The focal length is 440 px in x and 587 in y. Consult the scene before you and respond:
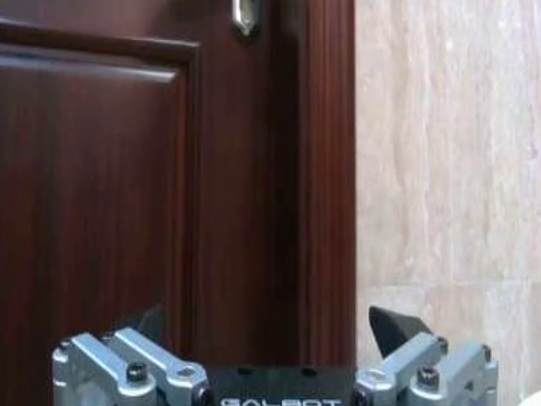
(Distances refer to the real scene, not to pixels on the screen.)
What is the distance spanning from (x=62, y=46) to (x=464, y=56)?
23.31 inches

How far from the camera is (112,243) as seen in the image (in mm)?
588

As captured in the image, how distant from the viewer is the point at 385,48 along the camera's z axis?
63.0 centimetres

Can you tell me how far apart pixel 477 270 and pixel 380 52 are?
0.290 m

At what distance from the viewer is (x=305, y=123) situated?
579 mm

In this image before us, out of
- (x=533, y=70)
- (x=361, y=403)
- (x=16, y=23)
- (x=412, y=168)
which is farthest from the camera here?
(x=533, y=70)

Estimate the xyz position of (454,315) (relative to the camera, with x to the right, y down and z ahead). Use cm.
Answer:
(27.1, 12.4, 66.5)

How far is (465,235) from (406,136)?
149 millimetres

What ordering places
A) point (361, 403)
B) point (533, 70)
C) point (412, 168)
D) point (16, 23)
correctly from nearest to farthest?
point (361, 403) < point (16, 23) < point (412, 168) < point (533, 70)

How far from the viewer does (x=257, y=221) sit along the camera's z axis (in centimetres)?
66.1

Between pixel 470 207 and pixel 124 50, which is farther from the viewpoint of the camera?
pixel 470 207

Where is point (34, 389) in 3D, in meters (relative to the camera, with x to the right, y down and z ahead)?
(-0.304, 0.180, 0.552)

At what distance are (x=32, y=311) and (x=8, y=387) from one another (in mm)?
75

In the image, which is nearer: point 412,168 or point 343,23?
point 343,23

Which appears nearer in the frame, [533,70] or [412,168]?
[412,168]

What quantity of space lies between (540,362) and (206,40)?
64.5 cm

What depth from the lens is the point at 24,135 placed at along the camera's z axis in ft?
1.793

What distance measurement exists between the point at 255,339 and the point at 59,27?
43.1cm

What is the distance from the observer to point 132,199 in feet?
1.960

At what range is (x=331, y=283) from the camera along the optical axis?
0.566m

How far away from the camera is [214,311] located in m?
0.636

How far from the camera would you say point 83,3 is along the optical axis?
572 millimetres

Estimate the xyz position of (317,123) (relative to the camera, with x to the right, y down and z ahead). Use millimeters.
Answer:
(61, -79, 572)
